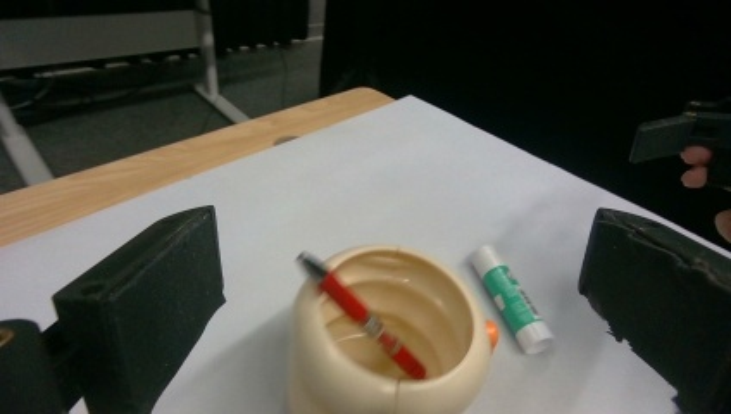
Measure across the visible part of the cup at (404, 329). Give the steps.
Actual size: about 9.4 cm
Endpoints: (292, 329), (483, 329)
Size in pixels = 483 - 292 = 191 px
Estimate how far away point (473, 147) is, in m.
0.540
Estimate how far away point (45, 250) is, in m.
0.294
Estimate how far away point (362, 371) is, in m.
0.160
